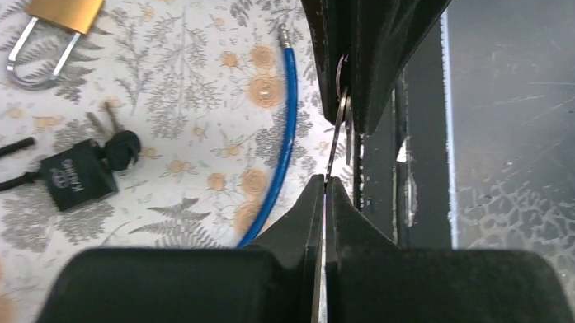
Q1. Suppose two copies of the black padlock @ (x=78, y=175) slid sideways at the same speed in opposite directions. Which way, right or left, is the one that exits the photo first going?
A1. left

Q2. If this image were projected onto a see-through screen, is the black padlock @ (x=78, y=175) on the right or left for viewers on the projector's side?
A2. left

